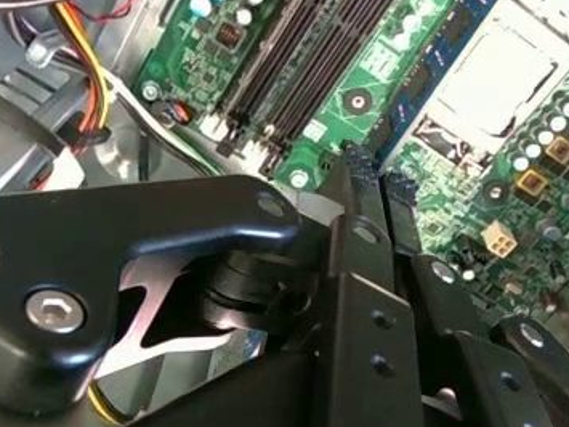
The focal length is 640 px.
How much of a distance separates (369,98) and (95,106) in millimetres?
107

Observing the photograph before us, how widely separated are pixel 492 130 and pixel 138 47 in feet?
0.487

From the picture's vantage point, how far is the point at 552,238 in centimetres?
28.4

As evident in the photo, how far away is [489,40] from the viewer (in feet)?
0.792

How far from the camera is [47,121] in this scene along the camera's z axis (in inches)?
9.25

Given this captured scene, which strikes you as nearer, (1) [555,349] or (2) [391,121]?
(1) [555,349]

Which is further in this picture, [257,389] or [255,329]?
[255,329]

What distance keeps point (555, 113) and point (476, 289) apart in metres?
0.093

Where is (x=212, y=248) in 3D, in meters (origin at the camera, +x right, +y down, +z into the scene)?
(-0.011, 0.006, 0.102)

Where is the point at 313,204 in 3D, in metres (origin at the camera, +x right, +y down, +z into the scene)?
(0.006, -0.002, 0.136)

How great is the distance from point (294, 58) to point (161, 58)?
5.4cm

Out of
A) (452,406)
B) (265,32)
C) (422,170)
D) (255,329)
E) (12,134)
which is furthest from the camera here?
(422,170)

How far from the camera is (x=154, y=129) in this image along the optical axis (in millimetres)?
267

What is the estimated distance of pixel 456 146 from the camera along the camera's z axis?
265 millimetres

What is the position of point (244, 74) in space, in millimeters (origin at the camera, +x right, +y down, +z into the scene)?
(-15, -54, 253)

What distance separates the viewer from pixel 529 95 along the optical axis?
0.822ft

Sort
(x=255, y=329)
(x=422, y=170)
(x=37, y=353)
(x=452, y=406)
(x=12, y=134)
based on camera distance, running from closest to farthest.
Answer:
(x=37, y=353)
(x=452, y=406)
(x=255, y=329)
(x=12, y=134)
(x=422, y=170)

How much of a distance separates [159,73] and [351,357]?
205mm

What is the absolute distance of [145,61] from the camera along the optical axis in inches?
10.46

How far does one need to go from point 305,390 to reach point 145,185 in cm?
4.3

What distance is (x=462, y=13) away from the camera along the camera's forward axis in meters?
0.240

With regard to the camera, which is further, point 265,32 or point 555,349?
point 265,32

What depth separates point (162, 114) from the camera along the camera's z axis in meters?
0.268
